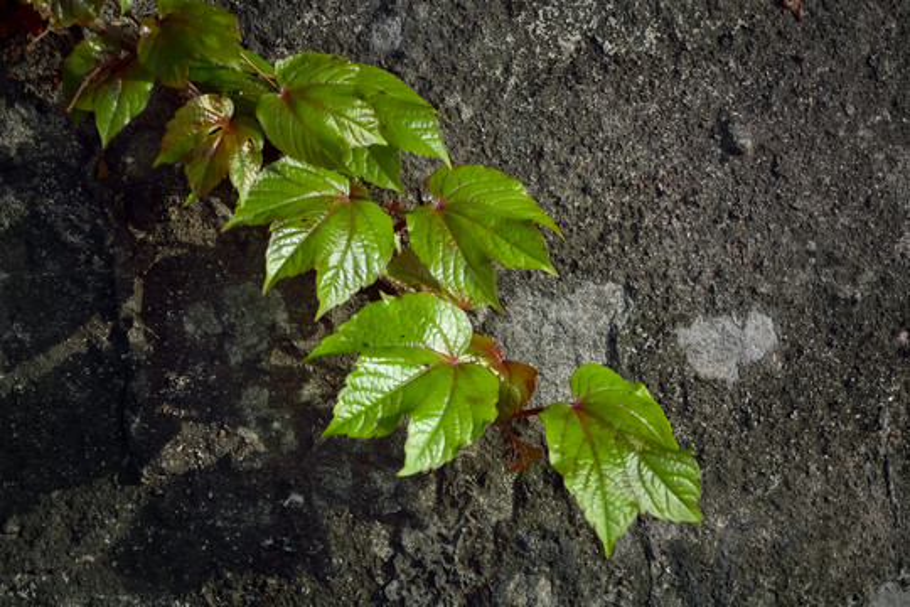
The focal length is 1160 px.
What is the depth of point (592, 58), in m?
0.575
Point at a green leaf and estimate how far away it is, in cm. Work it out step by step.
Pixel: (619, 454)
Edge pixels: (572, 378), (669, 520)
Size in pixels = √((669 - 572)² + (520 - 378)²) = 172 px
Actual size ≈ 7.5 cm
Distance = focal length · actual size / size in pixels = 1160 · 7.5 / 172 = 50.6 cm
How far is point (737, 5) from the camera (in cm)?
58.3
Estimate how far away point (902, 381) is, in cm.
58.7
